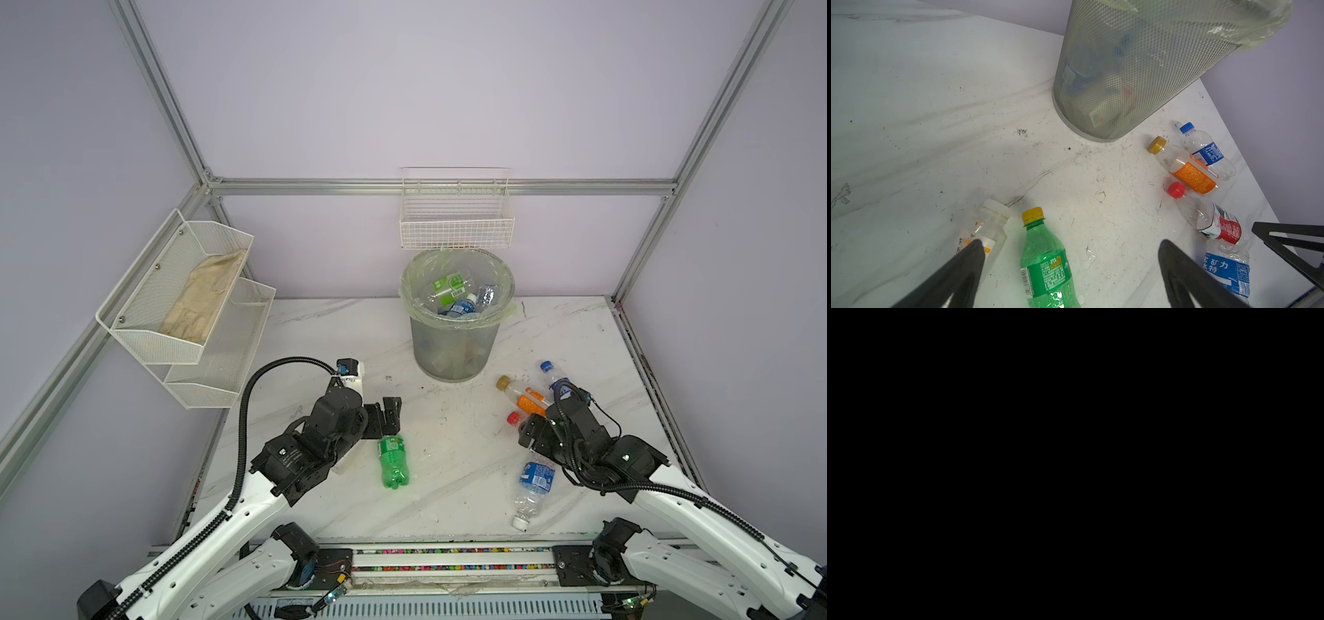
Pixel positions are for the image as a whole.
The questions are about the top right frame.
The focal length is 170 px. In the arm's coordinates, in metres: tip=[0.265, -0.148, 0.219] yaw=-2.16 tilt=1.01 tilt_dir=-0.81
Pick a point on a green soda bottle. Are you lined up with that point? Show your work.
Green soda bottle: at (1044, 263)
Spot straight below the gripper: (1032, 255)
Error right in the image: about 0.014 m
Error up in the image: about -0.009 m
Image right, in the arm's axes = (cos(yaw), sin(yaw)) = (cos(-2.16), sin(-2.16)) = (-0.556, -0.831)
Image up, in the arm's axes = (-sin(yaw), cos(yaw)) = (0.831, -0.556)
Move = error right * image right + error up * image up = 0.014 * (-0.556, -0.831) + (-0.009) * (0.831, -0.556) = (-0.015, -0.007) m
Target = tip + move = (0.265, -0.148) + (-0.015, -0.007) = (0.250, -0.155) m
Length of the move = sqrt((-0.015)^2 + (-0.007)^2) = 0.017 m
Lined up (within 0.02 m)? 0.017 < 0.02, so yes
